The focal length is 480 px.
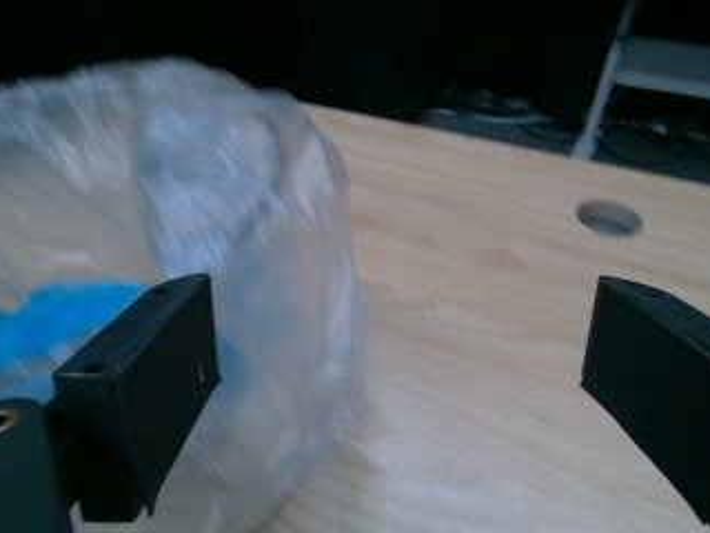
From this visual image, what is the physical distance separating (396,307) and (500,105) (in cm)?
190.4

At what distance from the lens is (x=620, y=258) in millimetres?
343

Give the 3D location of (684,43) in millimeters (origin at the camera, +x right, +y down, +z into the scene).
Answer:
(1032, -699, 1490)

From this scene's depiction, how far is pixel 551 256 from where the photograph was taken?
0.348m

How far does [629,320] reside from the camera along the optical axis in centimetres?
8.0

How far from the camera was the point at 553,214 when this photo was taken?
15.19 inches

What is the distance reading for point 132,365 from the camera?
2.51 inches

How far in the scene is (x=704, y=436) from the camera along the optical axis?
66 mm

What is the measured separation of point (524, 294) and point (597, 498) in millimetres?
134

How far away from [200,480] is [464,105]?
2010 mm

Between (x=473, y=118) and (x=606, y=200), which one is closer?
(x=606, y=200)

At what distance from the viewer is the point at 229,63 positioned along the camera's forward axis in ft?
4.853

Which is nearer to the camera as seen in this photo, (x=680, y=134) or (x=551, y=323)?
(x=551, y=323)

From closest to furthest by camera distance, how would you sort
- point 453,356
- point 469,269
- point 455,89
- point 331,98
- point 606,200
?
1. point 453,356
2. point 469,269
3. point 606,200
4. point 331,98
5. point 455,89

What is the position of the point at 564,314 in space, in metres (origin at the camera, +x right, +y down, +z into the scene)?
(0.133, 0.030, 0.305)

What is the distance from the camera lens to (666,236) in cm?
35.9
